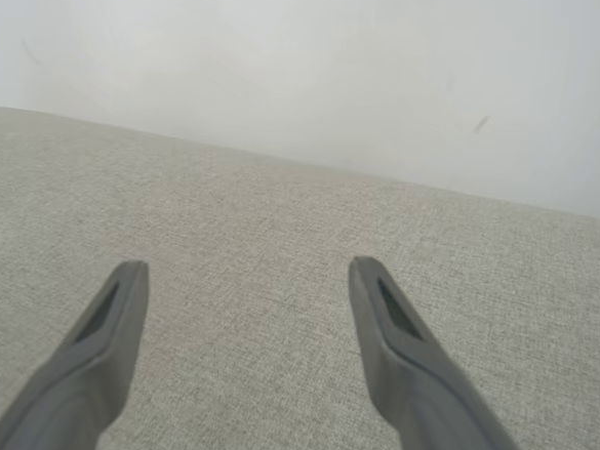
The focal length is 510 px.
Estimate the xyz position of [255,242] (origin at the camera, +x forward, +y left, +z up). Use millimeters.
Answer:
(254, 22, -8)

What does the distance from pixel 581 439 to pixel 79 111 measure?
2.194 ft

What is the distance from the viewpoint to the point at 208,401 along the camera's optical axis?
16.8cm

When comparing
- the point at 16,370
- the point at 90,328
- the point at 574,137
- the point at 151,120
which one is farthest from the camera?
the point at 151,120

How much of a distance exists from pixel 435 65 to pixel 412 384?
42.1 cm

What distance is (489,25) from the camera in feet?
1.39

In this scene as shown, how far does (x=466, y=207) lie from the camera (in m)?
0.30

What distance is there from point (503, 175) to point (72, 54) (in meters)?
0.52

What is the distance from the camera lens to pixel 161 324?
19.9 cm

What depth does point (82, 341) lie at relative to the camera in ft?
0.28

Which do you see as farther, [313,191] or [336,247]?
[313,191]

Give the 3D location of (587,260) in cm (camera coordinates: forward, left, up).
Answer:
(24.9, -13.9, -1.7)

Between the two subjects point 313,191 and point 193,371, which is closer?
point 193,371

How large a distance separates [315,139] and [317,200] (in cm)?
24.2

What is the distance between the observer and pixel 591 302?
0.22 metres

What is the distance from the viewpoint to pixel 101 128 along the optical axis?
0.44 meters

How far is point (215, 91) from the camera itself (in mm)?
559

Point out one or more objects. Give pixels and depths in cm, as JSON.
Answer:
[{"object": "plain white wall", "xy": [328, 7], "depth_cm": 47.0}]
